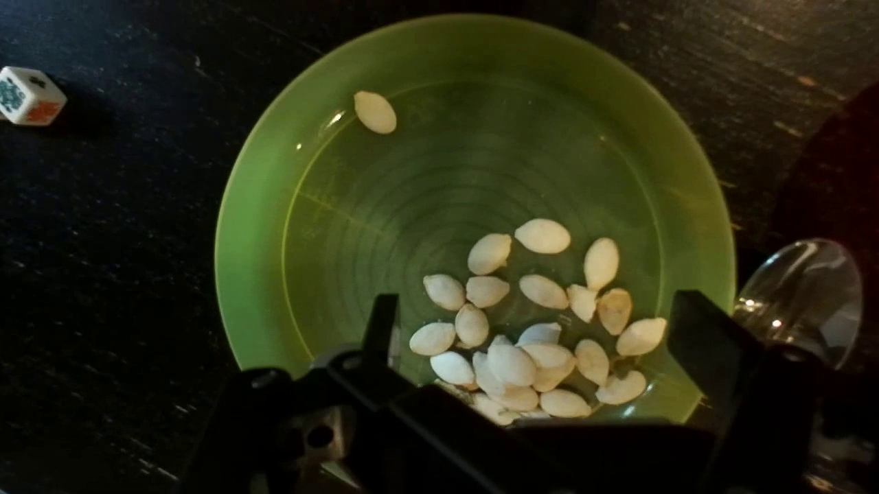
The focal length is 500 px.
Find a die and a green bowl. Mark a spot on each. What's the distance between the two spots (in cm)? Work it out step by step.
Die: pixel (33, 97), depth ~ 20.1 cm
Green bowl: pixel (250, 232), depth ~ 19.7 cm
Gap in the image plane ~ 10.3 cm
Depth gap = 20.1 - 19.7 = 0.4 cm
Total distance = sqrt(gap in the image plane**2 + depth gap**2) = sqrt(10.3**2 + 0.4**2) = 10.3 cm
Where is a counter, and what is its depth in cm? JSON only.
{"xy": [103, 274], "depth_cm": 22.8}
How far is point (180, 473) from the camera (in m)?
0.242
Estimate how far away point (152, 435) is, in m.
0.240
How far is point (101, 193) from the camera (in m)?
0.220
